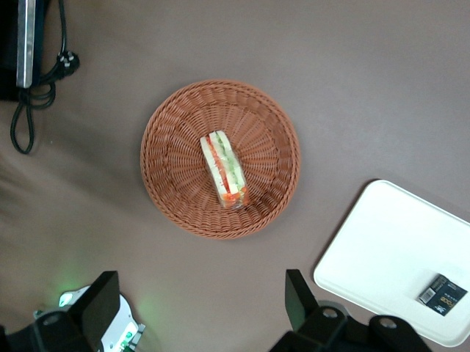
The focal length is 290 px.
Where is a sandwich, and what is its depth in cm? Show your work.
Location: (225, 166)
Endpoints: (212, 132), (238, 207)
Apparent size = sqrt((238 - 212)^2 + (207 - 132)^2) = 79 px
Real size: about 14.4 cm
Distance from the camera = focal length * real size / apparent size = 290 * 14.4 / 79 = 52.9 cm
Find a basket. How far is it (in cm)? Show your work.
Location: (168, 158)
Endpoints: (140, 159), (299, 159)
Apparent size = 299 - 140 = 159 px
Real size: about 29.4 cm
Distance from the camera = focal length * real size / apparent size = 290 * 29.4 / 159 = 53.6 cm
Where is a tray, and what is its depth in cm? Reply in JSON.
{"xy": [382, 267], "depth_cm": 60.8}
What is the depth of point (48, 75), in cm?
53.6
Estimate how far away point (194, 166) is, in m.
0.570
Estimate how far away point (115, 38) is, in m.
0.538
